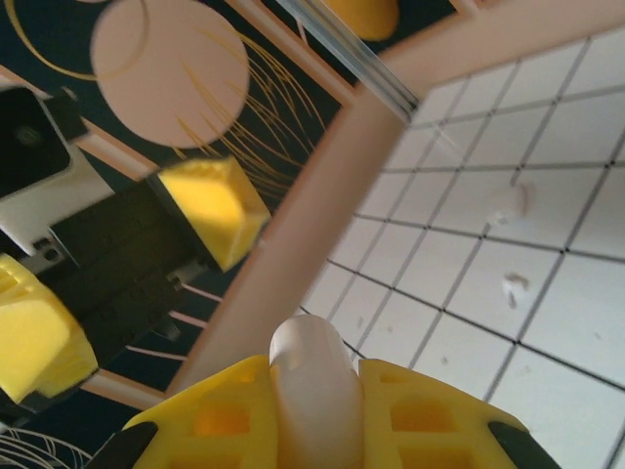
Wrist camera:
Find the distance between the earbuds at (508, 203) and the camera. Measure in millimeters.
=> 455
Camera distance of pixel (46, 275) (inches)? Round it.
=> 7
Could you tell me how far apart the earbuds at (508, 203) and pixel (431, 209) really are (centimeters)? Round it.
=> 12
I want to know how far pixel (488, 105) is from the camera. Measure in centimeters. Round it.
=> 59
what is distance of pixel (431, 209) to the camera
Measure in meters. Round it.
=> 0.56
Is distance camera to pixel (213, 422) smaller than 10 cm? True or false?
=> True
